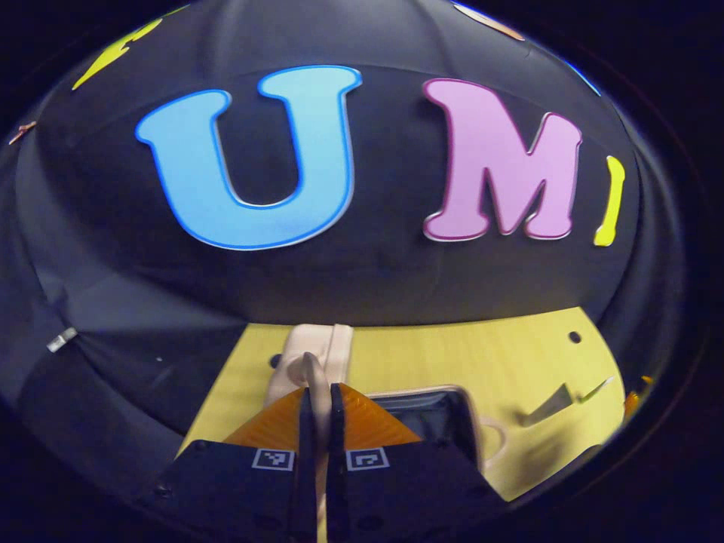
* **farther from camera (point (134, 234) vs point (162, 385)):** point (162, 385)
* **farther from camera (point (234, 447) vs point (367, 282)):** point (367, 282)
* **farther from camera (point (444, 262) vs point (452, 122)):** point (444, 262)
